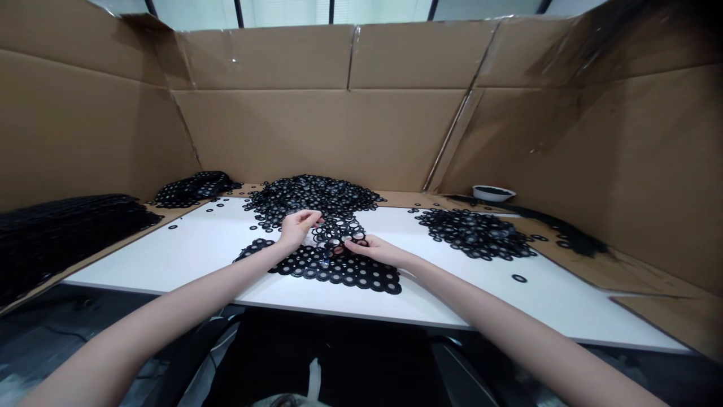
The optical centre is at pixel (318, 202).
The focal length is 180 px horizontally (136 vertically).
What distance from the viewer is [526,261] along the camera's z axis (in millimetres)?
355

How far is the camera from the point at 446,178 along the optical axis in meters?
0.655

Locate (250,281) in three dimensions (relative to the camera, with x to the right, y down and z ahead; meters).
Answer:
(-0.108, 0.167, 0.280)

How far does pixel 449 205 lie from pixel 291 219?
0.552 metres

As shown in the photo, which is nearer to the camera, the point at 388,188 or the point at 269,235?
the point at 269,235

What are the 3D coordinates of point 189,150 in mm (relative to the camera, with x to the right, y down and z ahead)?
(-517, -275, 706)

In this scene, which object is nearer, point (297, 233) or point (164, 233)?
point (297, 233)

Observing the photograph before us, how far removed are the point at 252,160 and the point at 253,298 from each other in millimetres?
661

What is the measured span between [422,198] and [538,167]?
1.127 feet

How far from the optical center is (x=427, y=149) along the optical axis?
0.621 m

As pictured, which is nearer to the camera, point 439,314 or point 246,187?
point 439,314

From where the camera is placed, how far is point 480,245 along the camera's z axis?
0.381 meters

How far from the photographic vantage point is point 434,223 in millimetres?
472

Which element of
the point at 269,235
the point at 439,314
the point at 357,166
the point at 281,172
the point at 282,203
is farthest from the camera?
the point at 281,172

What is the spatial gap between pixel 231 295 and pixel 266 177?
618 millimetres

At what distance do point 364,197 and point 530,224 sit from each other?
1.480ft

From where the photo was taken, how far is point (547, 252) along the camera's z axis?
376mm

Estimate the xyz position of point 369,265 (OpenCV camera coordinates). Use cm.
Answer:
(9.5, 15.9, 33.2)

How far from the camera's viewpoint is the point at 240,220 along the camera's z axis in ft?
1.587

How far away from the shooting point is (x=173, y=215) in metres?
0.500

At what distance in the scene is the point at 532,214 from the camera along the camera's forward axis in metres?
0.535

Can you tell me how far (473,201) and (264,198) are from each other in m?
0.727

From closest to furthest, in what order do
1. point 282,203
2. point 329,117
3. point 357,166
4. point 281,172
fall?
point 282,203 → point 329,117 → point 357,166 → point 281,172
